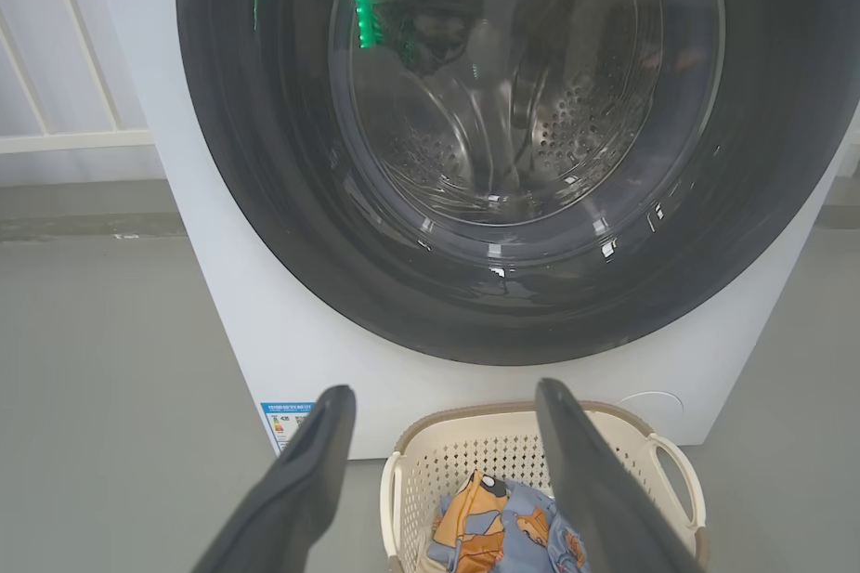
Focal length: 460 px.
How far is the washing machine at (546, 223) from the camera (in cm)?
40.9
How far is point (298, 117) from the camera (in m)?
0.331
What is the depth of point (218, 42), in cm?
28.6
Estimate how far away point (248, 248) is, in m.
0.405
